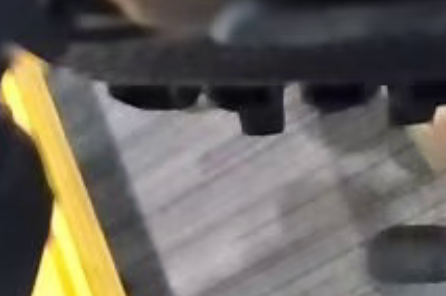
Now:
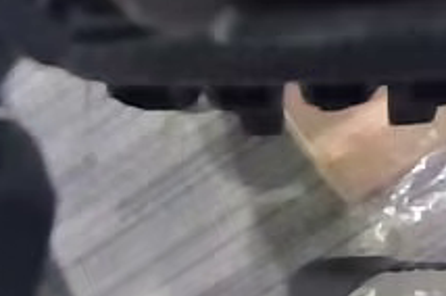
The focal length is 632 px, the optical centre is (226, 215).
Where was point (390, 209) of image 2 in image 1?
out of view
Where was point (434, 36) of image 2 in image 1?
on the gripper
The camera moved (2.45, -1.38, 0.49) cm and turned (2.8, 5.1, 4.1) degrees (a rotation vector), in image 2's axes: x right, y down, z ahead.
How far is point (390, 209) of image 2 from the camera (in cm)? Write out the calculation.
Match in image 1: out of view, so can't triangulate
Estimated depth ≈ 61.0 cm
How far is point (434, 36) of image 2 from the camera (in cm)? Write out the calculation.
Match in image 1: it moves with the camera, so can't triangulate
Estimated depth ≈ 5.7 cm
